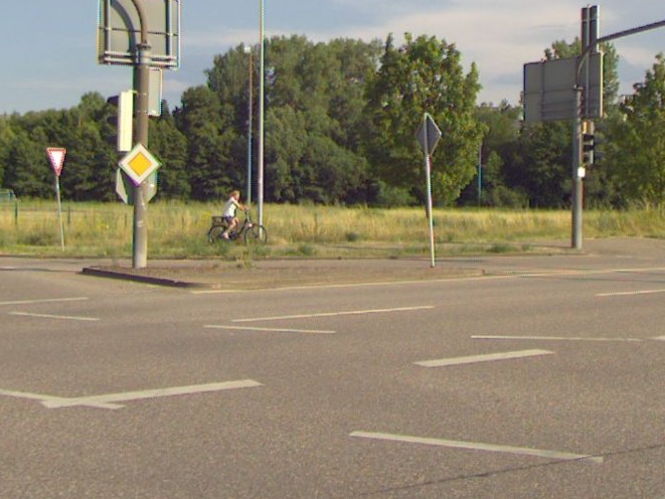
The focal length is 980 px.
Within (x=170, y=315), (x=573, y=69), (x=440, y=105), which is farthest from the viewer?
(x=440, y=105)

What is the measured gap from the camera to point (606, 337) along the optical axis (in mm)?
9268

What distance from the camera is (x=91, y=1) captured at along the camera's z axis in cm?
1860

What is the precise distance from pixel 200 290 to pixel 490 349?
6.32m

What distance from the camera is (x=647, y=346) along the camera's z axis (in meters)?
8.65

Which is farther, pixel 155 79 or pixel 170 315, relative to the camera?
pixel 155 79

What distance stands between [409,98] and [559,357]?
34414mm

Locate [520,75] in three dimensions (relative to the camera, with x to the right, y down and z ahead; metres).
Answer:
(5.55, -4.97, 28.93)

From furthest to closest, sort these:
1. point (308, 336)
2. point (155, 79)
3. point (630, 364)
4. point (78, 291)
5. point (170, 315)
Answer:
point (155, 79)
point (78, 291)
point (170, 315)
point (308, 336)
point (630, 364)

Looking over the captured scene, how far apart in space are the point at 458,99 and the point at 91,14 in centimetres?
2690

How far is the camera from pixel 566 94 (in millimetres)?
27324

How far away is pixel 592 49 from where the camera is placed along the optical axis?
26.6 meters

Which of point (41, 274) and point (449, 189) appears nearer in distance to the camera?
point (41, 274)

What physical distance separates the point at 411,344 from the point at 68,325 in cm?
363

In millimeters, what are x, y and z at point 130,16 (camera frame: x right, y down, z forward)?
(-3989, -4412, 18868)

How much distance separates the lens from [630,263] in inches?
749

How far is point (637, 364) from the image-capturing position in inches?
305

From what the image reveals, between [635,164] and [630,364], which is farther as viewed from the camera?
[635,164]

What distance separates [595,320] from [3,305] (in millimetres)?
6841

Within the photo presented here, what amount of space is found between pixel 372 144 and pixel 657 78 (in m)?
16.1

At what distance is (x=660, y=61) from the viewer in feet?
166

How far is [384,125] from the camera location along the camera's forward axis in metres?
42.1

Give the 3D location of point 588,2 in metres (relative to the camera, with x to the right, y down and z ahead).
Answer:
(6.97, -6.47, 26.53)
